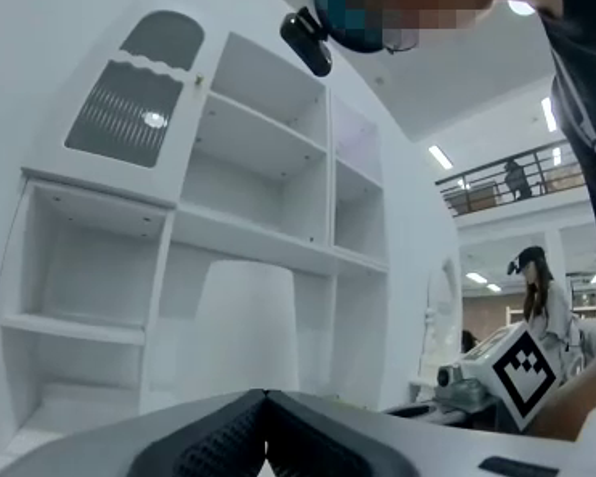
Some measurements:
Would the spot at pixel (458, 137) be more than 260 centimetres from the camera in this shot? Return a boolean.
true

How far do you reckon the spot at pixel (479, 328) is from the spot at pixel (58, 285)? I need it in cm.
758.7 centimetres

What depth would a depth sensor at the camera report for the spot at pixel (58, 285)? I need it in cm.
41.0 centimetres

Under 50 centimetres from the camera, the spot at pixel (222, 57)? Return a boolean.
false

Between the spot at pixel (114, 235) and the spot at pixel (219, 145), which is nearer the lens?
the spot at pixel (114, 235)

